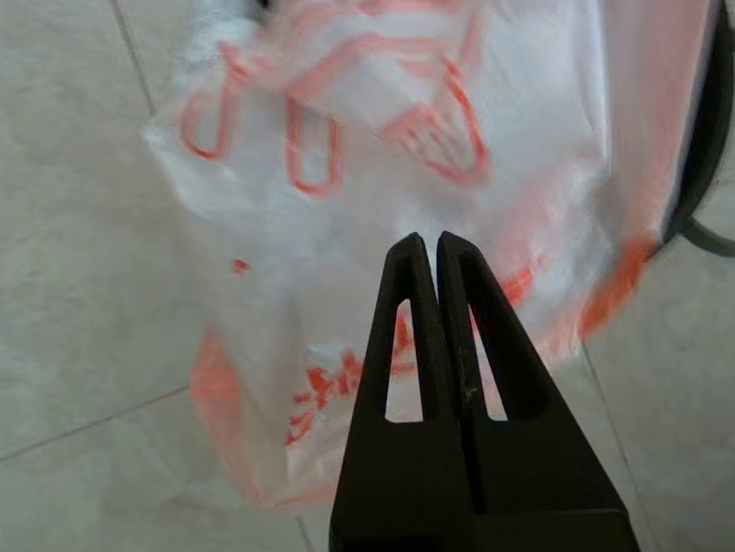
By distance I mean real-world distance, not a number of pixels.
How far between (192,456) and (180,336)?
9.6cm

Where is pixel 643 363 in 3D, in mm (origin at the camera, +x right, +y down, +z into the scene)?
(276, 87, 554)

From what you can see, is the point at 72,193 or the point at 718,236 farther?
the point at 718,236

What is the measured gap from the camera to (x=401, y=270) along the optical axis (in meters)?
0.12

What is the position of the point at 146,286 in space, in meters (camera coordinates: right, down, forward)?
(-0.179, 0.008, 0.460)

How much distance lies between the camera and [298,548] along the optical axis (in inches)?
18.23

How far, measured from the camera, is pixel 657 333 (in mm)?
562

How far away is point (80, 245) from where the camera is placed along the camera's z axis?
45.3 cm

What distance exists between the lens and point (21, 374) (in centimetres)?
43.4

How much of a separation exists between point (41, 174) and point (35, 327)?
0.12 meters

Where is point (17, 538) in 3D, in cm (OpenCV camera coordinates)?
(-25.8, 19.4, 42.1)

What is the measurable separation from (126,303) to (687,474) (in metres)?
0.55

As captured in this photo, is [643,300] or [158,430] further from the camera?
[643,300]

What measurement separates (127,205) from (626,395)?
0.49m

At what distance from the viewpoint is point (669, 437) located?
552 millimetres

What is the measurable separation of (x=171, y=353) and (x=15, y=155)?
0.645 ft

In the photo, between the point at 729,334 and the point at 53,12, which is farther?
the point at 729,334

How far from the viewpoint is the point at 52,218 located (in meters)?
0.45

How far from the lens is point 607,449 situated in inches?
21.10

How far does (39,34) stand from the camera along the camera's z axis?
18.17 inches

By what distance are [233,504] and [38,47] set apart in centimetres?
40.1
